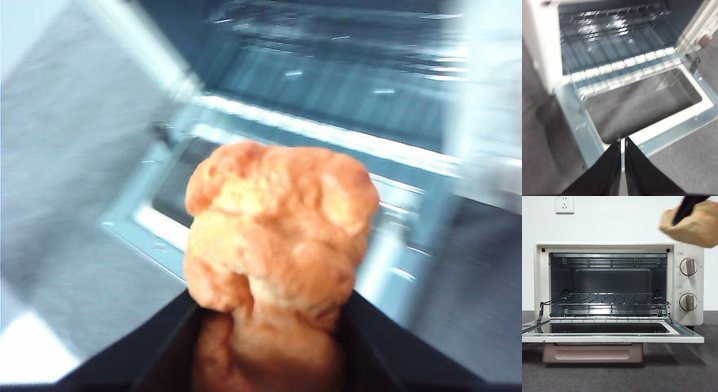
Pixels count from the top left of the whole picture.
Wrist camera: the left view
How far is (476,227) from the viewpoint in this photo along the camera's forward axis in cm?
28.3

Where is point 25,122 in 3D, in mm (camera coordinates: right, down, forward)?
(-399, -120, 610)

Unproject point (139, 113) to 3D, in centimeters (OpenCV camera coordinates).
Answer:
(-17.4, -11.1, 50.4)

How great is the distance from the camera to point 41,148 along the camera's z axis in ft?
1.828

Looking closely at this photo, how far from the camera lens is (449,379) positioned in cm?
6.6

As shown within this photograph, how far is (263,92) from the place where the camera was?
0.409 m

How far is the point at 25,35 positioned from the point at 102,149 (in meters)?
0.434

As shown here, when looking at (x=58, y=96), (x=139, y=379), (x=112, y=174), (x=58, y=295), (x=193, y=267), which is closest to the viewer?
(x=139, y=379)

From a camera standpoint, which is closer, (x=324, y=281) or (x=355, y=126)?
(x=324, y=281)

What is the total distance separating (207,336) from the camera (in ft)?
0.290

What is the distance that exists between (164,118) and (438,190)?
1.116 feet

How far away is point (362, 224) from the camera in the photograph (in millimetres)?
88

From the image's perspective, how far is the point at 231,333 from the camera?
0.284 ft

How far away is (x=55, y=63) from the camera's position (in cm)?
66.1

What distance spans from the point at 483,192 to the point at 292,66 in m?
0.243

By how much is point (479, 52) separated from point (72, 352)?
1.386ft

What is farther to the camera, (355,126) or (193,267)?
(355,126)

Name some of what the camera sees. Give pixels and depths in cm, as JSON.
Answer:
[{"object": "bread", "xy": [277, 238], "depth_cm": 8.4}, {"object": "open door", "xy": [164, 204], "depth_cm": 41.4}]
